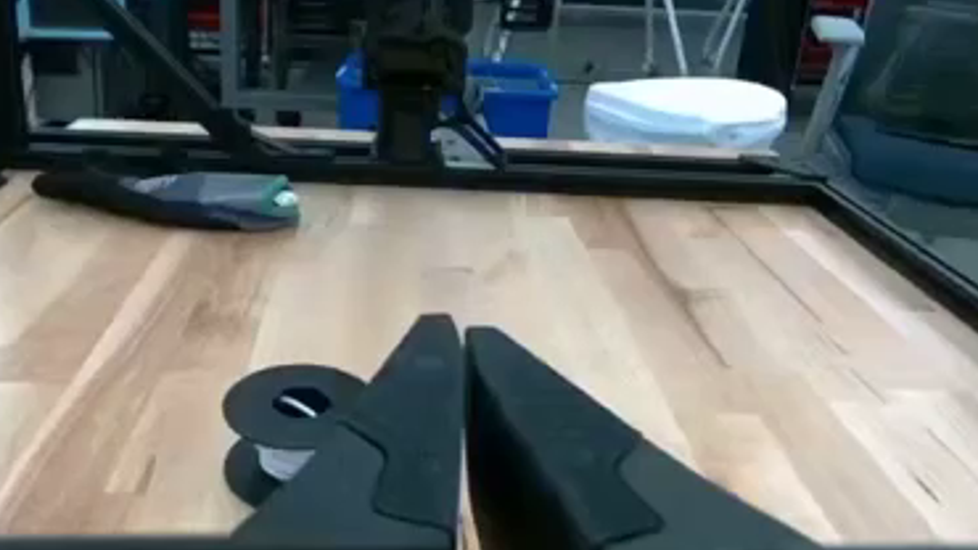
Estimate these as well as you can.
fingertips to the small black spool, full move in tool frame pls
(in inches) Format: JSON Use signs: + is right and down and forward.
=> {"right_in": -2.1, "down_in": 6.0, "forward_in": 8.9}
